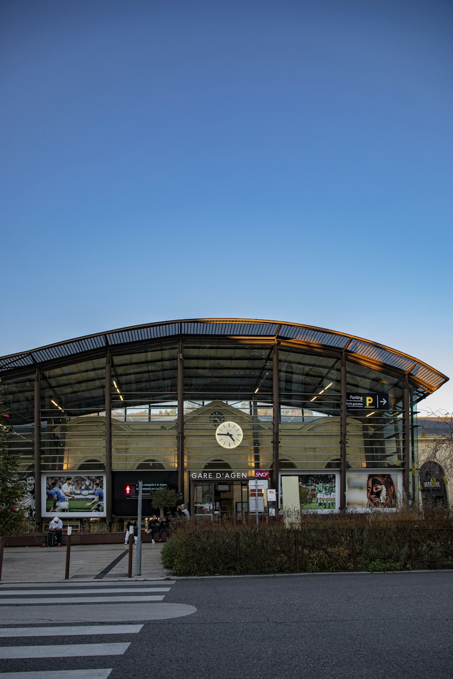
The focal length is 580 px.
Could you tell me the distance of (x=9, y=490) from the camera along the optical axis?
70.4ft

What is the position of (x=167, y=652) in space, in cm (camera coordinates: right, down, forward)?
(-78, 417, 769)

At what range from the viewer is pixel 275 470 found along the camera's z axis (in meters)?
31.3

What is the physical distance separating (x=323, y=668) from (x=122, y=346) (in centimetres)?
2602

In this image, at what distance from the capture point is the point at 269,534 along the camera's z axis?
16.4 meters

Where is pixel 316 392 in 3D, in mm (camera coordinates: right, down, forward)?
(5190, 3031, 33219)

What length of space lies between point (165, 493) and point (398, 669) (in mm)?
23788

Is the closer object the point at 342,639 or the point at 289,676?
the point at 289,676

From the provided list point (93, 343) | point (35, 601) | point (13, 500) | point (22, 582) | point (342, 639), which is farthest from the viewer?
point (93, 343)

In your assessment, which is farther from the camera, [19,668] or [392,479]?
[392,479]

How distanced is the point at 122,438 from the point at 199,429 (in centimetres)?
424

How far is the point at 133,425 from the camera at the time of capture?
1262 inches

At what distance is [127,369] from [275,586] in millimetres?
20757

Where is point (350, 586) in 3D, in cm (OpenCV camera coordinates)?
(284, 565, 1320)

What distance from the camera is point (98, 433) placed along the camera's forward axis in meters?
32.1

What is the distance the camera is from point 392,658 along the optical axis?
7.33 m

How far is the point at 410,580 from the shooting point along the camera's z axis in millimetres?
14242

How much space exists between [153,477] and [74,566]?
38.7 ft

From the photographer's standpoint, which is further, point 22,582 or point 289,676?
point 22,582

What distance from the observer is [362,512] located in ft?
102

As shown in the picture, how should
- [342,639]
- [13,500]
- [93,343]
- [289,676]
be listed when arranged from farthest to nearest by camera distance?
[93,343]
[13,500]
[342,639]
[289,676]

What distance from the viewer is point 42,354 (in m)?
31.1

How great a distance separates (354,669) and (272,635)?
1.92m
